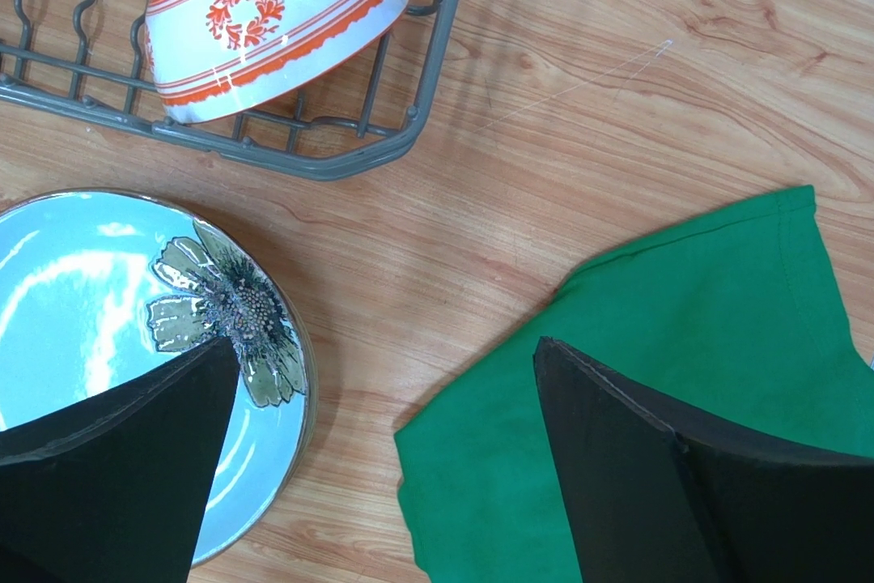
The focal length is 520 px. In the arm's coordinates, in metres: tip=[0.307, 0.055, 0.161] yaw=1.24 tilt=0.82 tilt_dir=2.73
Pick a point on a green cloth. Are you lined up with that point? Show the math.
Green cloth: at (704, 308)
Spot straight below the gripper: (367, 304)
Offset right in the image ≈ 0.189 m
Offset up in the image ≈ -0.004 m
Image right, in the arm's axes = (cos(yaw), sin(yaw)) = (cos(1.24), sin(1.24)) = (0.325, 0.946)
Image up, in the arm's axes = (-sin(yaw), cos(yaw)) = (-0.946, 0.325)
Move = offset right × image right + offset up × image up = 0.189 × (0.325, 0.946) + (-0.004) × (-0.946, 0.325) = (0.065, 0.177) m
Goal = tip + move = (0.307, 0.055) + (0.065, 0.177) = (0.372, 0.232) m
Length of the move = √(0.065² + 0.177²) = 0.189 m
Lined up (within 0.02 m)? 0.189 ≥ 0.02, so no
